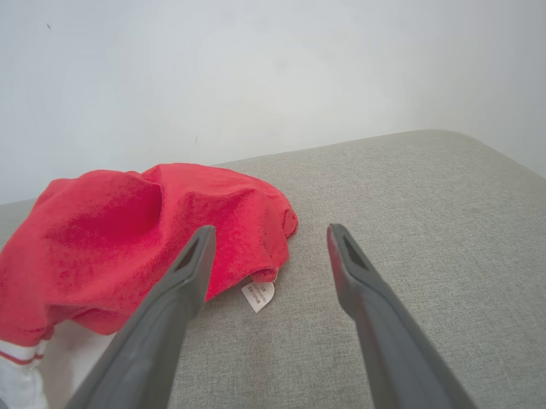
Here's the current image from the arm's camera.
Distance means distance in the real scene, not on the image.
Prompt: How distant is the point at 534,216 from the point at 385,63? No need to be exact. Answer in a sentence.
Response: The Euclidean distance from the point at 385,63 to the point at 534,216 measures 41 cm.

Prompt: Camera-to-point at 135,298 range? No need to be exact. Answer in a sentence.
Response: From the lens, the point at 135,298 is about 18 cm away.

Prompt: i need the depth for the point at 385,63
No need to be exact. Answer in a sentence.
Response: By my estimate, the point at 385,63 is 54 cm from the camera.

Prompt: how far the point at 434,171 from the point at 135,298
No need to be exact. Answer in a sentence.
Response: The real-world distance between the point at 434,171 and the point at 135,298 is approximately 34 cm.

